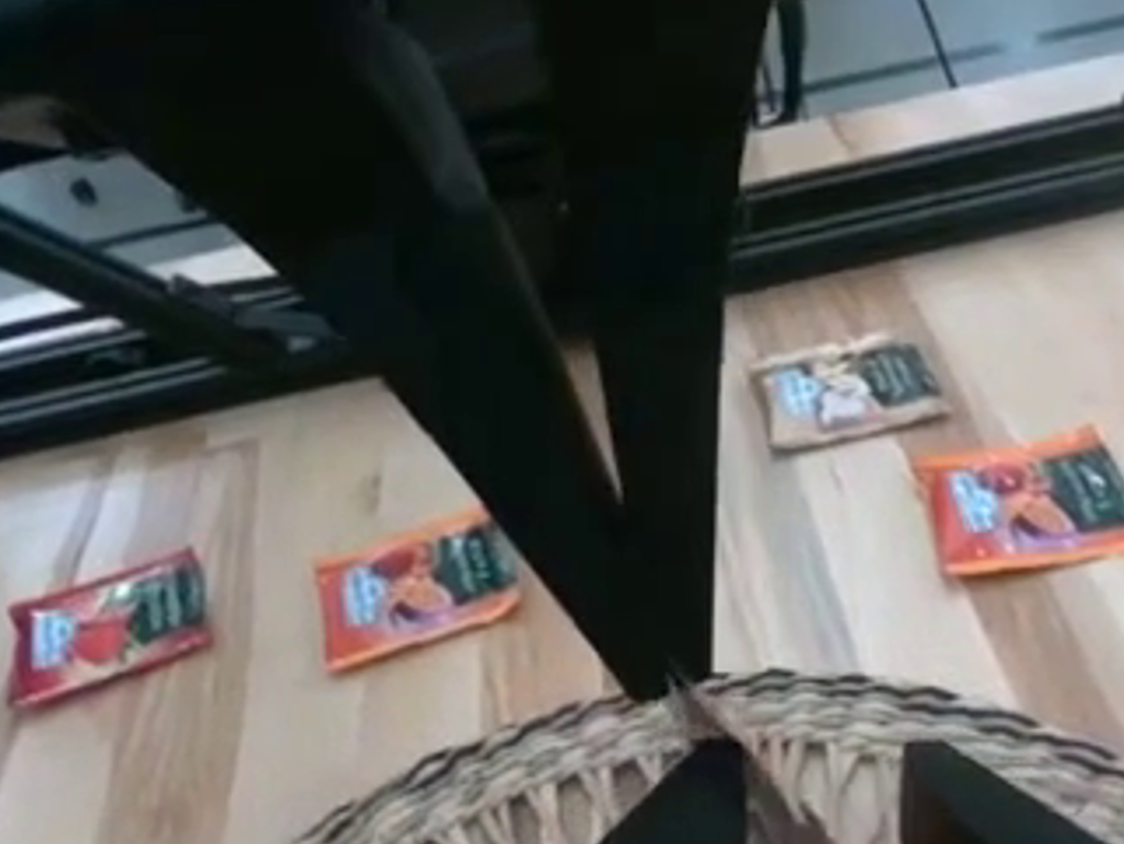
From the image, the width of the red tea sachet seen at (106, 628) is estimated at 7 cm.
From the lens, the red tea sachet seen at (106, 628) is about 45 cm away.
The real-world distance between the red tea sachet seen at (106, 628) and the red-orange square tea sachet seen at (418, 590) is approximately 13 cm.
